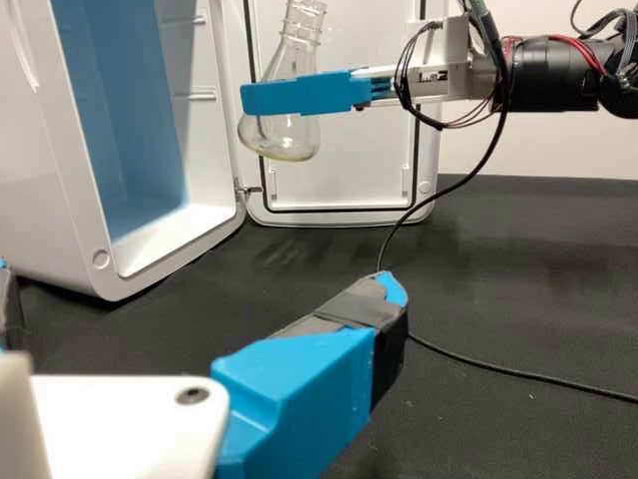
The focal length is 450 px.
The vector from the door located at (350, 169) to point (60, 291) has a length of 37.4 cm.
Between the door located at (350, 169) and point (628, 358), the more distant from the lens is the door located at (350, 169).
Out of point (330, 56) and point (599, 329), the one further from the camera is point (330, 56).
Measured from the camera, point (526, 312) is 40.9 cm away.
